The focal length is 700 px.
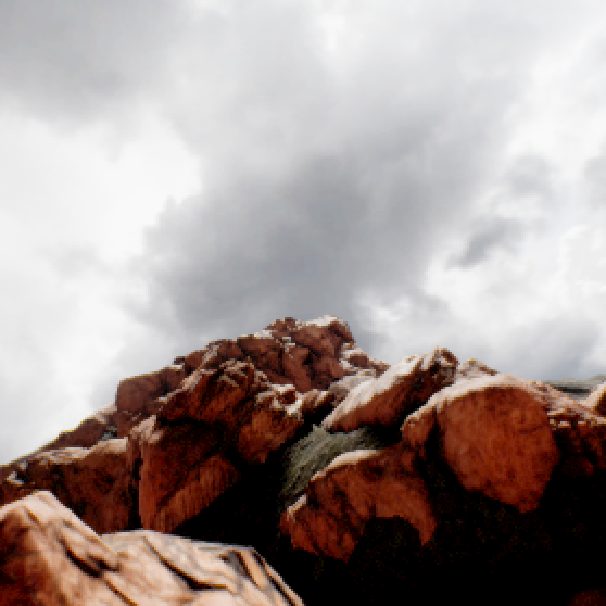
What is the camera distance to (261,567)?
55.0 feet

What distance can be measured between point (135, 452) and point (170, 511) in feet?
32.3

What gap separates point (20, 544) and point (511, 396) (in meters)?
22.9

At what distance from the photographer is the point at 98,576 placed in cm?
1172

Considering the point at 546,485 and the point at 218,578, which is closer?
the point at 218,578

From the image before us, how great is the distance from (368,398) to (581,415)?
10.2 meters

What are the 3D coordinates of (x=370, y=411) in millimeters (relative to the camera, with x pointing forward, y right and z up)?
(36692, 3321, -5457)

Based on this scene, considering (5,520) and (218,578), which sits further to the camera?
(218,578)

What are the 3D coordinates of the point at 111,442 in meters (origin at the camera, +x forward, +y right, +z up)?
(64.09, -17.67, -12.51)

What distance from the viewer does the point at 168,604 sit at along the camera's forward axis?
12450 millimetres

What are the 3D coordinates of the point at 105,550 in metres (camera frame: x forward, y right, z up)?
(12.50, -3.52, -4.30)

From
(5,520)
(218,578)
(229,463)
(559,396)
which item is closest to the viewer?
(5,520)

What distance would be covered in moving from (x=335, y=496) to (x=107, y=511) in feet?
104

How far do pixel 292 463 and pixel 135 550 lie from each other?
92.0ft

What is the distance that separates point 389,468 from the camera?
32.8m

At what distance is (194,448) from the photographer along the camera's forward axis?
47895mm

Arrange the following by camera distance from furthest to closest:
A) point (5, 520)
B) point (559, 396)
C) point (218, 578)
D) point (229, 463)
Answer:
point (229, 463), point (559, 396), point (218, 578), point (5, 520)

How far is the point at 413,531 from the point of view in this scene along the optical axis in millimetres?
30283

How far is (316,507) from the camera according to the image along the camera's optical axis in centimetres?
3388

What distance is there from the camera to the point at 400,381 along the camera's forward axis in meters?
36.6

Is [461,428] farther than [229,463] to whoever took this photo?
No

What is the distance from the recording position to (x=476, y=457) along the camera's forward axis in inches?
1155

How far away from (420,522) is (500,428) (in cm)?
523
